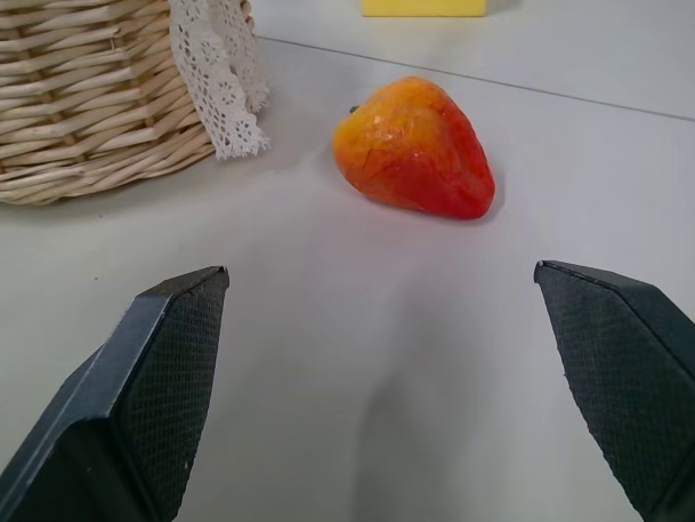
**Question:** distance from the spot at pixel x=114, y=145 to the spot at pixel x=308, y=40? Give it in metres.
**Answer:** approx 0.209 m

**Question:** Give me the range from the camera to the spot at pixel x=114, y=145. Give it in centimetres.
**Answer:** Close to 19.9 cm.

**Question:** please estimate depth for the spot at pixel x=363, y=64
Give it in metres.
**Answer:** It's about 0.314 m away.

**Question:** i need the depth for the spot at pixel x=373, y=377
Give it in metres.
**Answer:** Maybe 0.146 m.

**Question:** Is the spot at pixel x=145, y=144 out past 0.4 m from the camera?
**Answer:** No.

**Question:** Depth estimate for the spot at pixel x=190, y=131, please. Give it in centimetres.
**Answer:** I'd say 22.0 cm.

